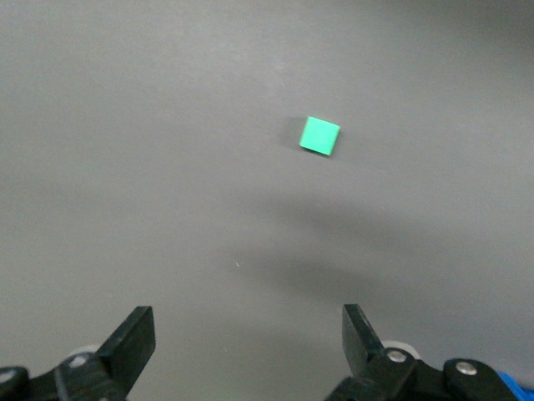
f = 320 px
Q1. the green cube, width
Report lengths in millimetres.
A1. 38 millimetres.

